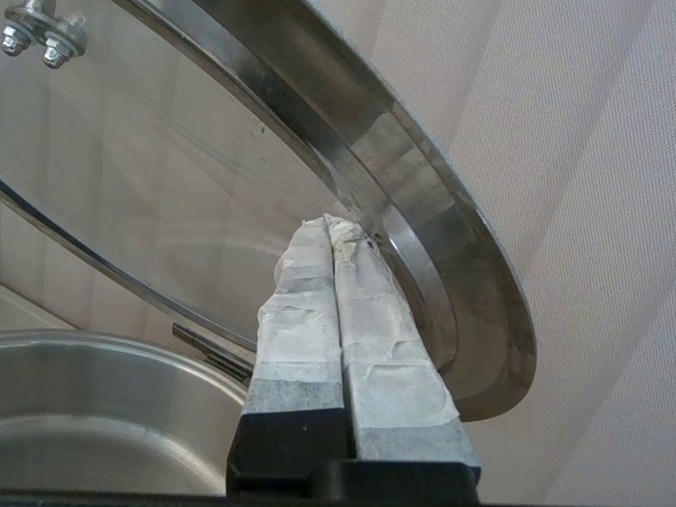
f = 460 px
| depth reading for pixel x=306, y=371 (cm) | 8 |
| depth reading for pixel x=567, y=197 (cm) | 31 |
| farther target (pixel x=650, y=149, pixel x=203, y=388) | pixel x=203, y=388 |
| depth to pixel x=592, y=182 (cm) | 31 |
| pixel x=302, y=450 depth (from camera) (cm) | 7 |
